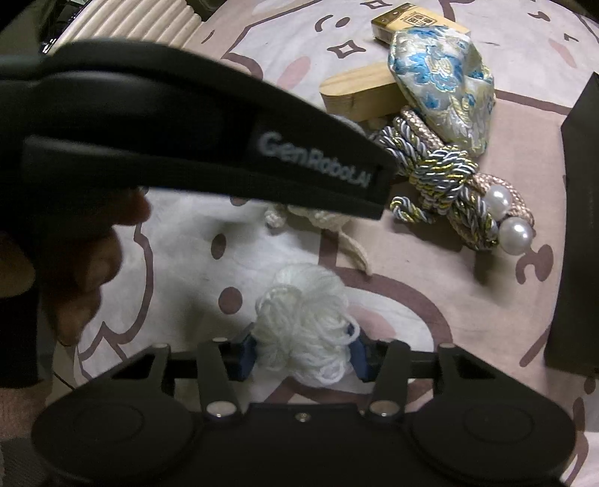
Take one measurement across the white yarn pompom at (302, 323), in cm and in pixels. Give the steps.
Real size ≈ 4.7 cm
Opposite edges: (256, 313), (358, 335)
Size in the image = √((358 − 256)² + (335 − 313)²) = 104 px
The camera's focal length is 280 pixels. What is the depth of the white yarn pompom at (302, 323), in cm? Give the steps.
Distance = focal length × real size / size in the image = 280 × 4.7 / 104 = 12.7 cm
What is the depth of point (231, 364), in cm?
9.2
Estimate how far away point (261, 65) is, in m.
0.241
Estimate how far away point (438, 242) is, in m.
0.156
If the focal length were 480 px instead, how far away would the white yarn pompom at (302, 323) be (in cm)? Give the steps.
Distance = focal length × real size / size in the image = 480 × 4.7 / 104 = 21.7 cm
